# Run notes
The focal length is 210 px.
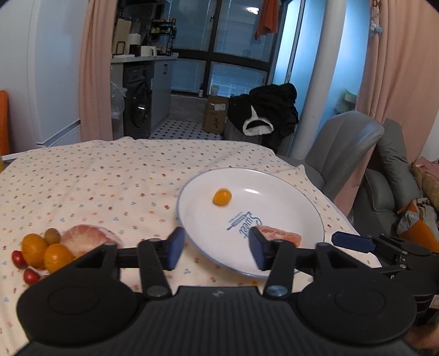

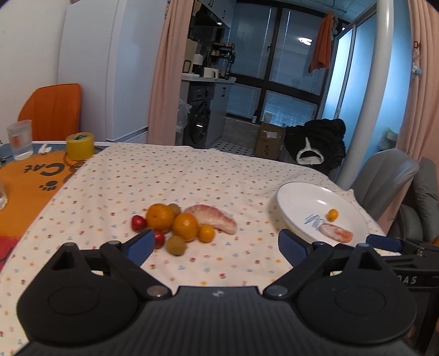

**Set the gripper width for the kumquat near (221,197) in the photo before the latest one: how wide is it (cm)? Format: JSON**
{"estimate_cm": 2.5}

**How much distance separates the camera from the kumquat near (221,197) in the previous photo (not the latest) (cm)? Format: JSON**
{"estimate_cm": 30.5}

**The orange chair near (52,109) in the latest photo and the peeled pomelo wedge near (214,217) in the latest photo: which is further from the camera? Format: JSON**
{"estimate": "orange chair"}

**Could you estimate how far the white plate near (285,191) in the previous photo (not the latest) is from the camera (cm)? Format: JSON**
{"estimate_cm": 33.1}

